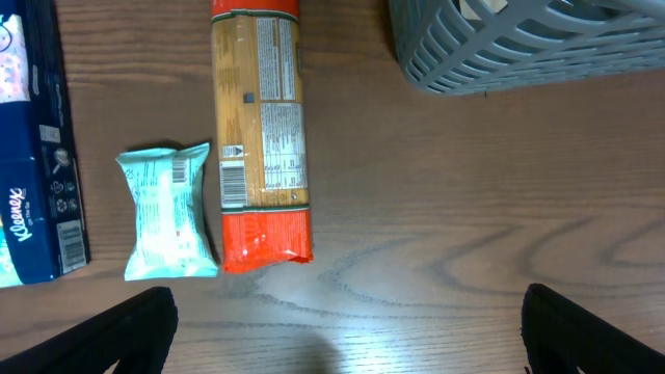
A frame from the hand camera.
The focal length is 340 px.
am i left of the orange-red packet located at (260, 135) -> no
am i left of the teal packet located at (166, 212) -> no
am i left of the blue Kleenex pack -> no
How far away along the pointing direction is the blue Kleenex pack from the gripper fingertips in inches? -> Still 7.5 inches.
